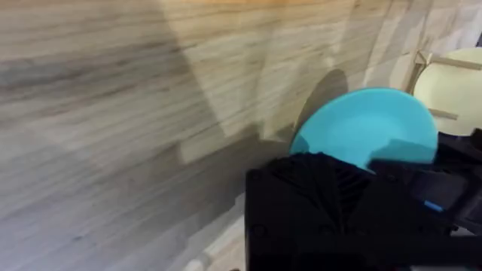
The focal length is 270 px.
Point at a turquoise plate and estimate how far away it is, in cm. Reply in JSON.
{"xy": [367, 128], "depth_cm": 20.2}
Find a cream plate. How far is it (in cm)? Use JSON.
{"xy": [453, 89], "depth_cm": 36.6}
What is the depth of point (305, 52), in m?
0.172
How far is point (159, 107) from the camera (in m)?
0.111
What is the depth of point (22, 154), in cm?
8.2
